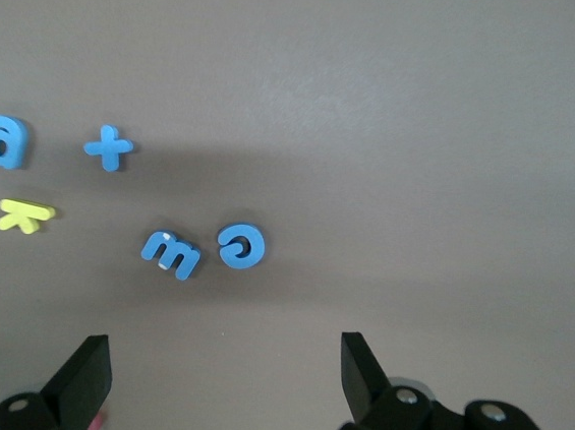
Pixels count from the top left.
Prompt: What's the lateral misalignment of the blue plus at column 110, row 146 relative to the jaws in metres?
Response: 0.080 m to the left

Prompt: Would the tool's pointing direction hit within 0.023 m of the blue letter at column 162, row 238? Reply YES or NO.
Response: NO

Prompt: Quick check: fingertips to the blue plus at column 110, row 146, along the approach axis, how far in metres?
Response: 0.104 m

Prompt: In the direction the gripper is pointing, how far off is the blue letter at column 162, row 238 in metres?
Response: 0.109 m

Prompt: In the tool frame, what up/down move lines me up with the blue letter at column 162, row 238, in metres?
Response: 0.021 m up

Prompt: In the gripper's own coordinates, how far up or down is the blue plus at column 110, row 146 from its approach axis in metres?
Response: 0.083 m up

